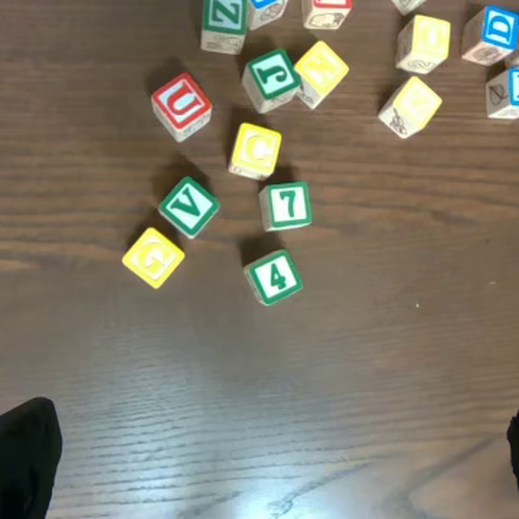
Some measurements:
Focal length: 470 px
The real-world width of the yellow cube at (x=154, y=257) is close to 1 inch.
Of the green cube at (x=189, y=206) and the blue-edged cube at (x=490, y=29), the one farther from the camera is the blue-edged cube.
The camera sees the yellow cube at (x=154, y=257) at a depth of 12 inches.
The distance separating the blue-edged cube at (x=490, y=29) and the yellow cube at (x=154, y=257) is roughly 12 inches.
